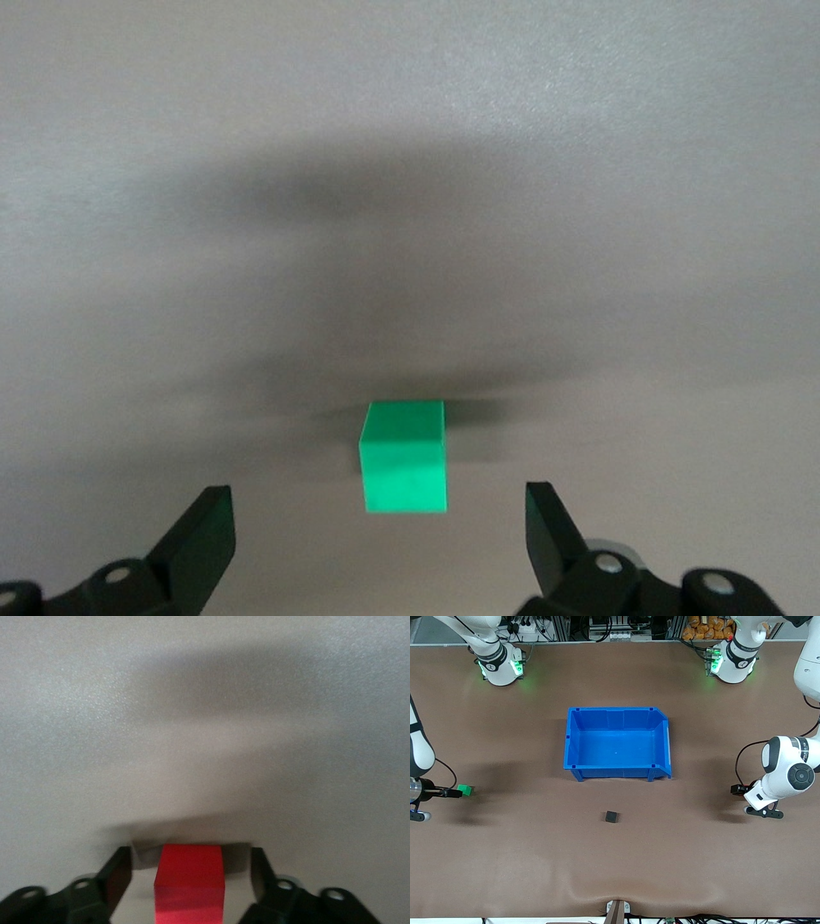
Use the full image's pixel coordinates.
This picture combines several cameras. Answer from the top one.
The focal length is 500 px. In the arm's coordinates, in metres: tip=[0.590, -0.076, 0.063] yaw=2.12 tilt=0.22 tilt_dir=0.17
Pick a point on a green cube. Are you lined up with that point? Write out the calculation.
Green cube: pixel (404, 458)
Going straight down, the gripper lands at: (401, 385)
Offset right in the picture ≈ 0.004 m
Offset up in the picture ≈ -0.018 m
Picture right, in the arm's axes = (cos(yaw), sin(yaw)) = (cos(2.12), sin(2.12)) = (-0.522, 0.853)
Picture up, in the arm's axes = (-sin(yaw), cos(yaw)) = (-0.853, -0.522)
Move = offset right × picture right + offset up × picture up = 0.004 × (-0.522, 0.853) + (-0.018) × (-0.853, -0.522) = (0.013, 0.013) m
Target = tip + move = (0.590, -0.076) + (0.013, 0.013) = (0.603, -0.063) m
Distance to move = √(0.013² + 0.013²) = 0.018 m
Lined up (within 0.02 m)? 0.018 < 0.02, so yes
